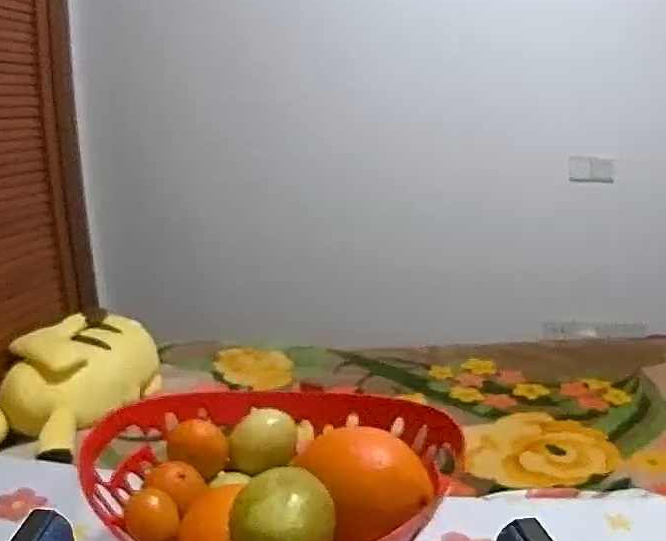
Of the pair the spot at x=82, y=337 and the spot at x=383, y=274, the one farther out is the spot at x=383, y=274.
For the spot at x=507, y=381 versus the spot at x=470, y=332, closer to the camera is the spot at x=507, y=381.
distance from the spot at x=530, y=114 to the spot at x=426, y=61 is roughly 0.41 meters
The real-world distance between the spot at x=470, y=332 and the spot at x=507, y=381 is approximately 0.91 meters.
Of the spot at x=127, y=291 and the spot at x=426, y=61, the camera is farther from the spot at x=127, y=291.
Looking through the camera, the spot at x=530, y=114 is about 2.06 meters away.
